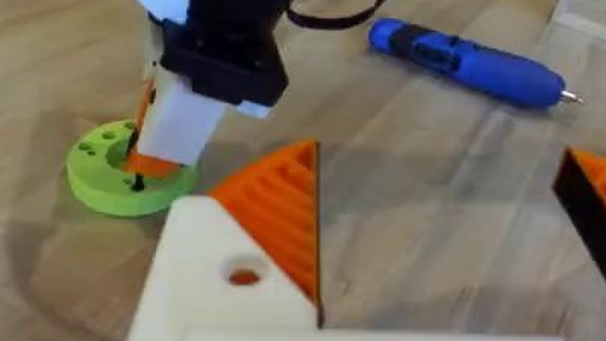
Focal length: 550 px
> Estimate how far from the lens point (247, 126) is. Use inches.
about 18.3 in
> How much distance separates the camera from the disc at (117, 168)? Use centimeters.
about 37.2 cm
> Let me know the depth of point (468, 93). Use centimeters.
about 56.0 cm
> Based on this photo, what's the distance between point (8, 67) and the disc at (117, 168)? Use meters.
about 0.201 m
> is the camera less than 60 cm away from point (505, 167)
yes
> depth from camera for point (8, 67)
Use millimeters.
about 488 mm
